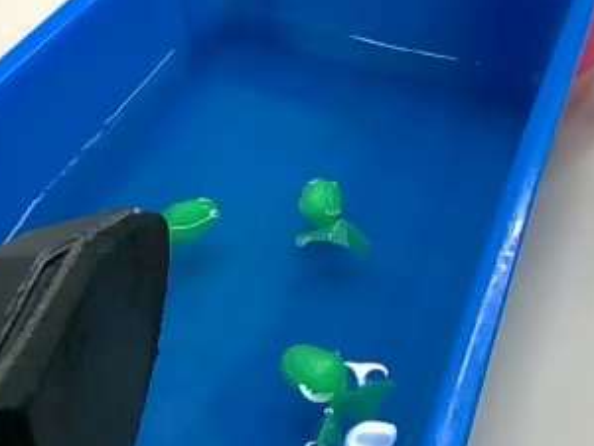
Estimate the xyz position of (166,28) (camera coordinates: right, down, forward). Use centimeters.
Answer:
(-5.7, -8.6, 35.8)

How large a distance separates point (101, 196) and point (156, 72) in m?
0.076

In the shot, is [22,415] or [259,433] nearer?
[22,415]

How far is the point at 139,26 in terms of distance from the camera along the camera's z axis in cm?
33.9

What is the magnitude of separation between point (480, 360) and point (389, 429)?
2.22 inches

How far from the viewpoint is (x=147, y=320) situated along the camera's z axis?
0.299 feet

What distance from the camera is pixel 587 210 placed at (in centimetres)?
31.9

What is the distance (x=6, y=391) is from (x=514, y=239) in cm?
17.0

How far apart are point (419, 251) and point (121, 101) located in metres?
0.142

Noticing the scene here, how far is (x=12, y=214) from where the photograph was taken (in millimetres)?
287

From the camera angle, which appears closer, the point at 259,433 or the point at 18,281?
the point at 18,281

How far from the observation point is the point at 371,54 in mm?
370

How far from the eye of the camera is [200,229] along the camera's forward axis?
29.2 cm

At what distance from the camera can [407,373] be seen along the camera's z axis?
9.66 inches

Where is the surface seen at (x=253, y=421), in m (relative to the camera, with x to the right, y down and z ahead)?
(-0.013, 0.060, 0.235)

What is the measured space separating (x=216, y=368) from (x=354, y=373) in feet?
0.145

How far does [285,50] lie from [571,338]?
0.201 metres

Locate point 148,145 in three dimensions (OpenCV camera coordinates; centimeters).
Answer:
(-6.2, -3.2, 33.9)

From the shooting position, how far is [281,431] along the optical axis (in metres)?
0.231

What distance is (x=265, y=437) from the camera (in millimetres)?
231
